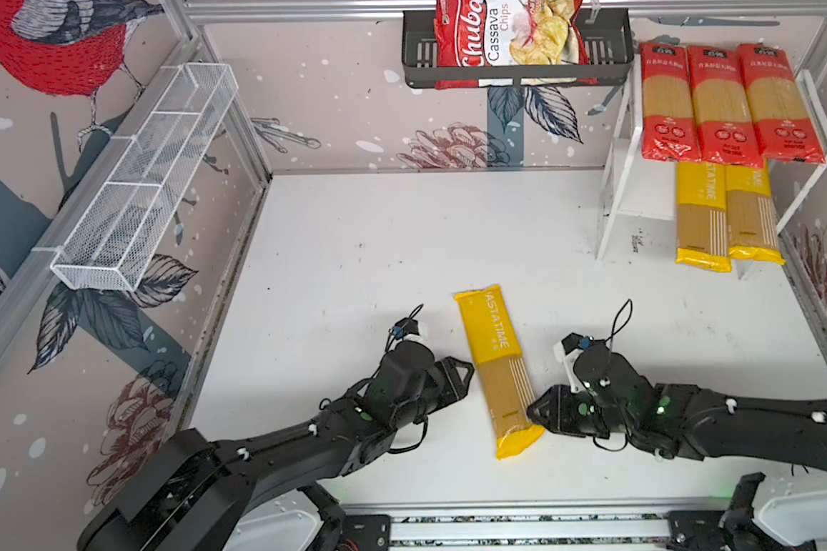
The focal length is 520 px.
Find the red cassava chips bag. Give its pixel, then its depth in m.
(529, 24), 0.886 m
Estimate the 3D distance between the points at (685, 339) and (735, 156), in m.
0.382
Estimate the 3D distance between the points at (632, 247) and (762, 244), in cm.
27.3
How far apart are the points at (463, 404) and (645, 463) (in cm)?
30.5
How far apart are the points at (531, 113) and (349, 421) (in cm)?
77.8
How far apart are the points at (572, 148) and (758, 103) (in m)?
0.465
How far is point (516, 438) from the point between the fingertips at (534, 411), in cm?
4.9
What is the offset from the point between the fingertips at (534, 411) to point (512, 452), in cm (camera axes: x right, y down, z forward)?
-3.6, 5.8, -1.4
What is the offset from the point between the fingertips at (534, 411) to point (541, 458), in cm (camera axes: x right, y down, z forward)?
1.0, 7.0, -0.9
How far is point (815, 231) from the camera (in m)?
1.066
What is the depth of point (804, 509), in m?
0.566
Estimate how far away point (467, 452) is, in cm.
82.5
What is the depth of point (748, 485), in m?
0.677
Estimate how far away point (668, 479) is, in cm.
81.0
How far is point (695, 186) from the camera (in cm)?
95.8
